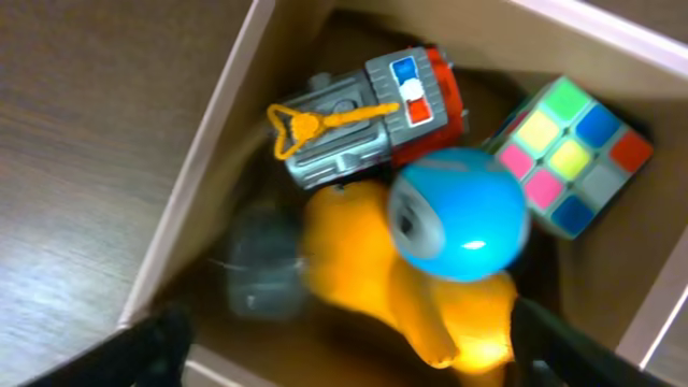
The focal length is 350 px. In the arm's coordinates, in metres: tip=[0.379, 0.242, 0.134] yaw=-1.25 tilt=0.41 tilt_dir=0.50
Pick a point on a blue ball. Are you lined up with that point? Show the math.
Blue ball: pixel (459, 219)
Where the gripper would land: (352, 262)
Gap right in the picture ~ 0.044 m
Gap up in the picture ~ 0.023 m
Picture right, in the arm's axes = (cos(yaw), sin(yaw)) = (cos(-1.25), sin(-1.25)) = (0.315, -0.949)
Picture up, in the arm's axes = (-sin(yaw), cos(yaw)) = (0.949, 0.315)
Move = gap right * picture right + gap up * picture up = 0.044 * (0.315, -0.949) + 0.023 * (0.949, 0.315) = (0.036, -0.035) m
Goal = tip + move = (0.379, 0.242) + (0.036, -0.035) = (0.415, 0.207) m
Length of the move = sqrt(0.036**2 + (-0.035)**2) = 0.050 m
Lined up (within 0.02 m)? 0.050 >= 0.02, so no
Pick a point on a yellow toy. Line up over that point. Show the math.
Yellow toy: pixel (449, 315)
Where the gripper would land: (352, 262)
Gap right in the picture ~ 0.046 m
Gap up in the picture ~ -0.024 m
Picture right, in the arm's axes = (cos(yaw), sin(yaw)) = (cos(-1.25), sin(-1.25)) = (0.315, -0.949)
Picture up, in the arm's axes = (-sin(yaw), cos(yaw)) = (0.949, 0.315)
Move = gap right * picture right + gap up * picture up = 0.046 * (0.315, -0.949) + (-0.024) * (0.949, 0.315) = (-0.008, -0.051) m
Goal = tip + move = (0.379, 0.242) + (-0.008, -0.051) = (0.371, 0.191) m
Length of the move = sqrt((-0.008)**2 + (-0.051)**2) = 0.052 m
Lined up before moving (within 0.02 m)? 0.052 >= 0.02, so no
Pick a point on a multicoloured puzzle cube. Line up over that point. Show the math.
Multicoloured puzzle cube: pixel (572, 152)
Where the gripper would land: (352, 262)
Gap right in the picture ~ 0.104 m
Gap up in the picture ~ 0.054 m
Picture right, in the arm's axes = (cos(yaw), sin(yaw)) = (cos(-1.25), sin(-1.25)) = (0.315, -0.949)
Picture up, in the arm's axes = (-sin(yaw), cos(yaw)) = (0.949, 0.315)
Move = gap right * picture right + gap up * picture up = 0.104 * (0.315, -0.949) + 0.054 * (0.949, 0.315) = (0.084, -0.082) m
Goal = tip + move = (0.379, 0.242) + (0.084, -0.082) = (0.463, 0.160) m
Length of the move = sqrt(0.084**2 + (-0.082)**2) = 0.117 m
Lined up before moving (within 0.02 m)? 0.117 >= 0.02, so no
